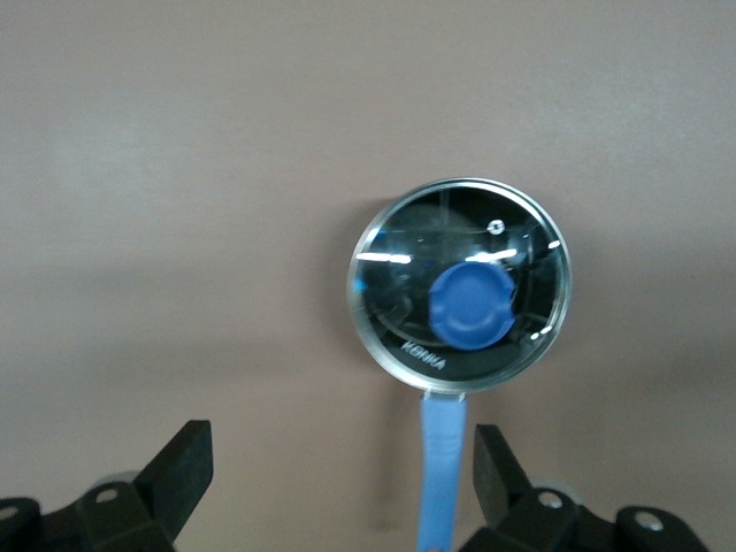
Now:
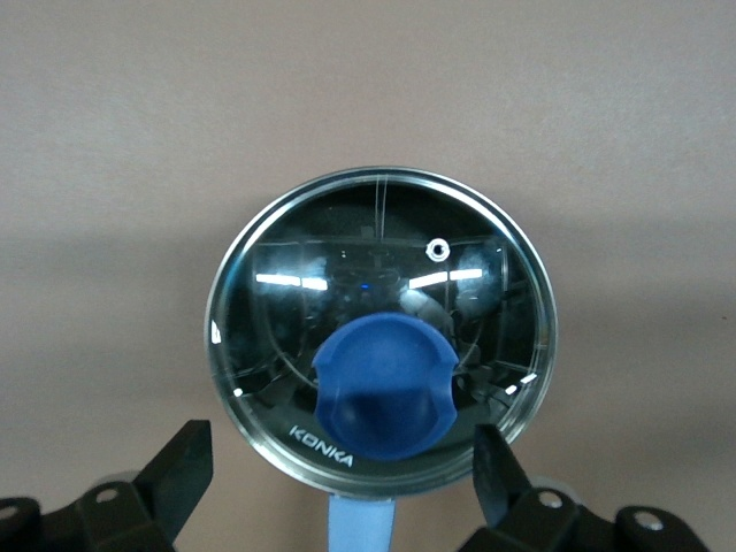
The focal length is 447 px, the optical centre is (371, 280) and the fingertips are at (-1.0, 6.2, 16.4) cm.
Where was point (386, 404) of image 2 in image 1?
[472, 316]
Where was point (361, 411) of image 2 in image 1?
[457, 320]
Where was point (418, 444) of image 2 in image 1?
[490, 340]
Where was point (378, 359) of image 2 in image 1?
[467, 288]
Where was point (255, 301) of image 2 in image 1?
[379, 266]
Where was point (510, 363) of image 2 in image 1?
[533, 315]
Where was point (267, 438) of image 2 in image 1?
[388, 353]
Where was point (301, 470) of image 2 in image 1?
[408, 374]
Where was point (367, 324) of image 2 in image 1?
[460, 267]
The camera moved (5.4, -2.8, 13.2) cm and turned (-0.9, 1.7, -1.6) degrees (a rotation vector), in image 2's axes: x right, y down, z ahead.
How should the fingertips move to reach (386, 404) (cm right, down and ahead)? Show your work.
In image 1: (472, 316)
Lens distortion: small
Without the rotation = (472, 316) rotated by (0.9, -1.7, 1.6) degrees = (457, 311)
Disparity in y = 311 - 404 = -93 px
Pixels from centre = 311 - 280 = 31 px
Depth = (focal length · move down - pixels from centre · move ahead) / disparity = (447 · (-2.8) - 31 · 13.2) / (-93) = (-1251.6 - 409.2) / (-93) = -1660.8 / (-93) = 17.9 cm
Right of the camera = (x - centre x) · depth / focal length = (386 - 371) · 17.9 / 447 = 0.6 cm
Down from the camera = (y - centre y) · depth / focal length = (404 - 280) · 17.9 / 447 = 5.0 cm
From the fingertips = (right, down, depth) - fingertips = (0.6, 5.0, 17.9) - (-1.0, 6.2, 16.4) = (1.6, -1.2, 1.5) cm
Between the fingers? maybe
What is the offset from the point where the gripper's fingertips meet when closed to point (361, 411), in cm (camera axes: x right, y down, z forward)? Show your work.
In image 1: (457, 320)
Lens distortion: small
Without the rotation = (457, 320) rotated by (0.9, -1.7, 1.6) degrees = (442, 315)
Disparity in y = 315 - 411 = -96 px
Pixels from centre = 315 - 280 = 35 px
Depth = (focal length · move down - pixels from centre · move ahead) / disparity = (447 · (-2.8) - 35 · 13.2) / (-96) = (-1251.6 - 462) / (-96) = -1713.6 / (-96) = 17.8 cm
Right of the camera = (x - centre x) · depth / focal length = (361 - 371) · 17.8 / 447 = -0.4 cm
Down from the camera = (y - centre y) · depth / focal length = (411 - 280) · 17.8 / 447 = 5.2 cm
From the fingertips = (right, down, depth) - fingertips = (-0.4, 5.2, 17.8) - (-1.0, 6.2, 16.4) = (0.6, -1.0, 1.4) cm
Between the fingers? maybe
